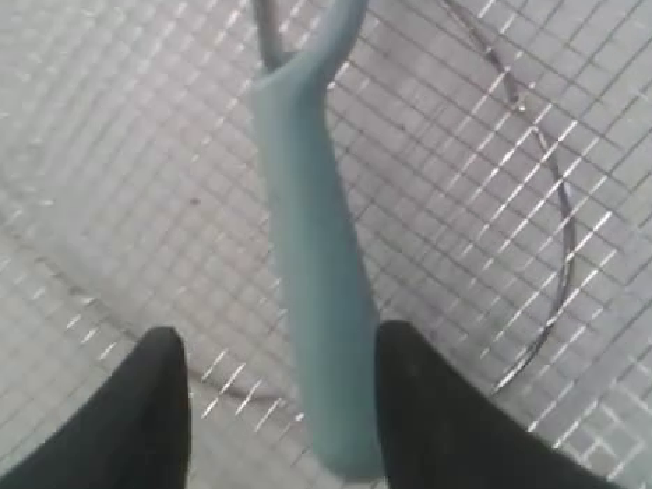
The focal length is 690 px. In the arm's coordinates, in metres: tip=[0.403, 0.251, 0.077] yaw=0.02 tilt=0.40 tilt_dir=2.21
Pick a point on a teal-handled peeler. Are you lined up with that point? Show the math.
Teal-handled peeler: at (312, 231)
Going straight down, the gripper lands at: (302, 356)
Offset right in the image: about 0.002 m
Offset up in the image: about 0.027 m
Image right, in the arm's axes = (cos(yaw), sin(yaw)) = (cos(0.02), sin(0.02)) = (1.000, 0.020)
Image up, in the arm's axes = (-sin(yaw), cos(yaw)) = (-0.020, 1.000)
Move = offset right * image right + offset up * image up = 0.002 * (1.000, 0.020) + 0.027 * (-0.020, 1.000) = (0.001, 0.027) m
Goal = tip + move = (0.403, 0.251) + (0.001, 0.027) = (0.404, 0.278) m
Distance to move = sqrt(0.001^2 + 0.027^2) = 0.027 m
Lined up (within 0.02 m)? 0.027 >= 0.02, so no
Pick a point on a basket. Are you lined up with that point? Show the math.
Basket: at (32, 106)
Going straight down, the gripper lands at: (302, 356)
Offset right in the image: about -0.085 m
Offset up in the image: about 0.058 m
Image right, in the arm's axes = (cos(yaw), sin(yaw)) = (cos(0.02), sin(0.02)) = (1.000, 0.020)
Image up, in the arm's axes = (-sin(yaw), cos(yaw)) = (-0.020, 1.000)
Move = offset right * image right + offset up * image up = -0.085 * (1.000, 0.020) + 0.058 * (-0.020, 1.000) = (-0.086, 0.056) m
Goal = tip + move = (0.403, 0.251) + (-0.086, 0.056) = (0.317, 0.307) m
Distance to move = sqrt((-0.086)^2 + 0.056^2) = 0.103 m
Lined up (within 0.02 m)? 0.103 >= 0.02, so no
